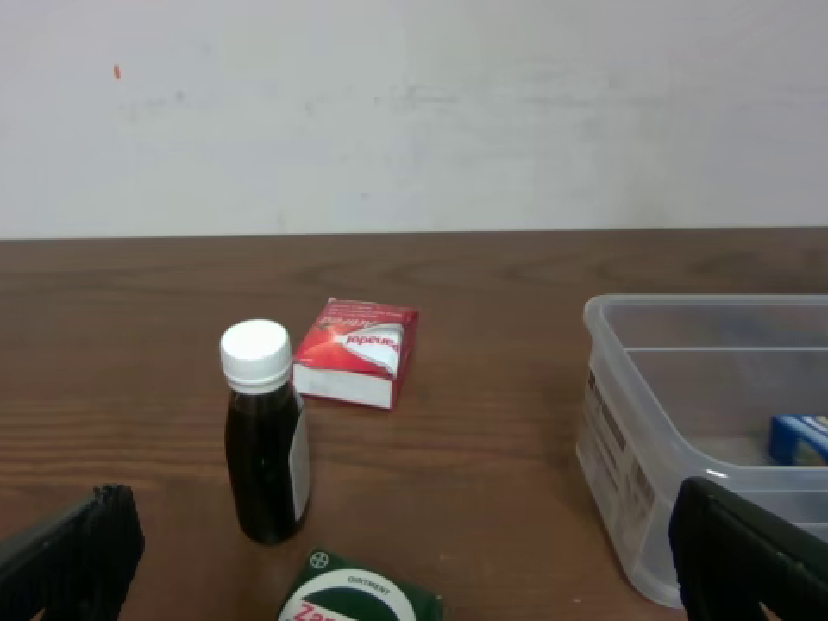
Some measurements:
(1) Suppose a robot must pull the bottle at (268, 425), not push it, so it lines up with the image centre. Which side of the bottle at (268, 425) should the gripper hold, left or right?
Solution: Right
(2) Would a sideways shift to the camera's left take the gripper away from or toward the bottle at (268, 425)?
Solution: Toward
